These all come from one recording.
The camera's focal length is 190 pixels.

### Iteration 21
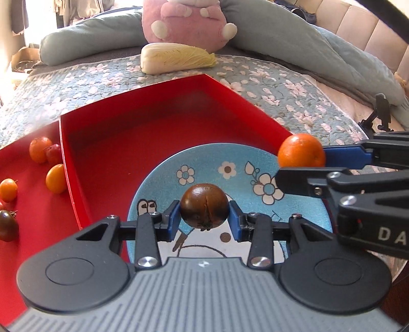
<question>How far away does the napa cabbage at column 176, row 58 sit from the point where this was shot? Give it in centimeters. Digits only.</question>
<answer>41.9</answer>

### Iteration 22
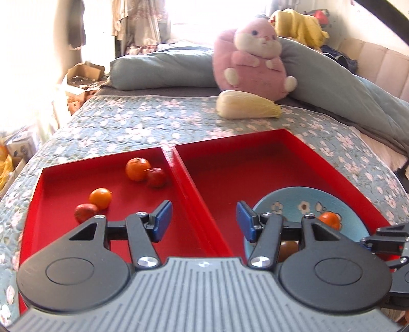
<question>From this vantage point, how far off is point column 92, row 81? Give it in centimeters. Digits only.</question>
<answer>166.5</answer>
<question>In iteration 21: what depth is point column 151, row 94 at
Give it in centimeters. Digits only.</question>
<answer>25.9</answer>

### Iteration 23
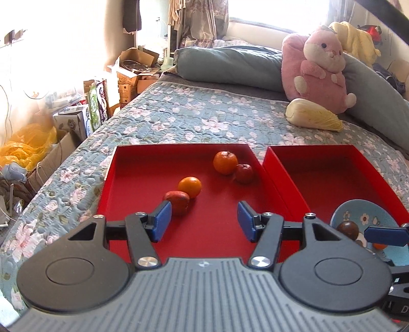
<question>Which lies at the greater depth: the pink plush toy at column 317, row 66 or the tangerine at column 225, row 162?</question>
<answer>pink plush toy</answer>
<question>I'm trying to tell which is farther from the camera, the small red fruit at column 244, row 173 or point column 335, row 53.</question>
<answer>point column 335, row 53</answer>
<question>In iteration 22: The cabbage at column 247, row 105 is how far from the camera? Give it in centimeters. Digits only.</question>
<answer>51.4</answer>

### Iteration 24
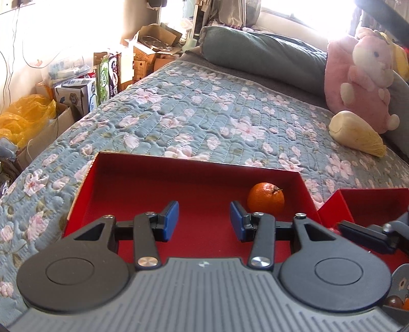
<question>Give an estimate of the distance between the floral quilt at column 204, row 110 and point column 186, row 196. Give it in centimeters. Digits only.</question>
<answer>20.0</answer>
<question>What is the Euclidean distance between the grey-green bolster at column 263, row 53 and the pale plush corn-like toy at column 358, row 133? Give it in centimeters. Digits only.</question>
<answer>38.8</answer>
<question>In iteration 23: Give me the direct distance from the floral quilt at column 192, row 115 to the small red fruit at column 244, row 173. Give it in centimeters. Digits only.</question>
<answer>25.7</answer>
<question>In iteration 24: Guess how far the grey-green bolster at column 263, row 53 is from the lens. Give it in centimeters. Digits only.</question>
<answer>53.8</answer>
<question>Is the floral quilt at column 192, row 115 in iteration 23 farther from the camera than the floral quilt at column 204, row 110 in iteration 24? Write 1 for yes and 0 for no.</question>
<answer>1</answer>
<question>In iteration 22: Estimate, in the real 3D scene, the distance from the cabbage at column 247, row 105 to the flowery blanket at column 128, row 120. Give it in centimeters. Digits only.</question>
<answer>33.3</answer>
